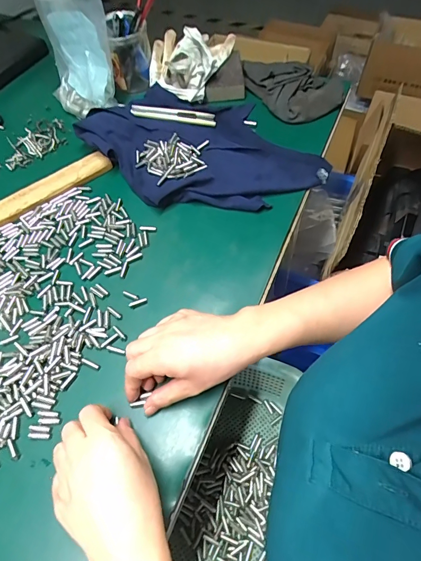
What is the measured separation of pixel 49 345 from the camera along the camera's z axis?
39.2 centimetres

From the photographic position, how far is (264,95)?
0.581 metres

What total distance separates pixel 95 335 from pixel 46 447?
11.7 cm

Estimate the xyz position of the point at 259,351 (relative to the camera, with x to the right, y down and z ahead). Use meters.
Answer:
(0.045, 0.066, 0.332)

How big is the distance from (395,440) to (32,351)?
1.154 ft

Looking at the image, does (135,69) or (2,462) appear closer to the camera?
(2,462)

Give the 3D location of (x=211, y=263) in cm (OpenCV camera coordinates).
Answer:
(0.1, -2.1, 44.4)

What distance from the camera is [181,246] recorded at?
17.94 inches

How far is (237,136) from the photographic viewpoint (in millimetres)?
536

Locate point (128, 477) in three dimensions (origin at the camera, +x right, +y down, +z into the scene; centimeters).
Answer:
(-6.1, 14.6, 26.7)

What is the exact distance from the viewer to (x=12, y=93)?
652 mm

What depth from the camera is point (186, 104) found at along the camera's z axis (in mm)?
561

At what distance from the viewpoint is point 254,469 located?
0.446m

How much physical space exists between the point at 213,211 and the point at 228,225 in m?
0.029

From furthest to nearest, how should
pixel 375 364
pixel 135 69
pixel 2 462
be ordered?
pixel 135 69 > pixel 2 462 > pixel 375 364

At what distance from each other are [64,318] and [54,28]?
1.531 feet

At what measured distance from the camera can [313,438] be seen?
23.6cm

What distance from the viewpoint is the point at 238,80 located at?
58.7 cm

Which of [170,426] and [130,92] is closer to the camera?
[170,426]

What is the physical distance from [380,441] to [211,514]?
311 mm

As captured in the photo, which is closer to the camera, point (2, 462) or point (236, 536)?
point (2, 462)

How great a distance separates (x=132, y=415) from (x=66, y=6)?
57.8 centimetres

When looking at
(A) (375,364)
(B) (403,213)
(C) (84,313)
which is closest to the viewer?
(A) (375,364)
